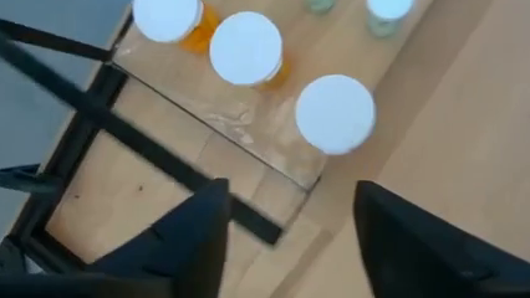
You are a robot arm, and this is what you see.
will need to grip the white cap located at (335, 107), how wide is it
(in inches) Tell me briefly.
Around 1.8 inches, I'd say.
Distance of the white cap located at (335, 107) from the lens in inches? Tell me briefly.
Maybe 9.3 inches.
